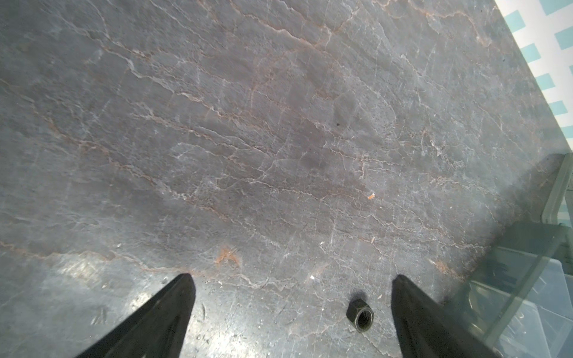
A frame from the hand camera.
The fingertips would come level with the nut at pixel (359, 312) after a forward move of 0.042 m.
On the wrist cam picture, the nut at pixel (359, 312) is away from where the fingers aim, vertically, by 0.091 m down.
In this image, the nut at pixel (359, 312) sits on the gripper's right.
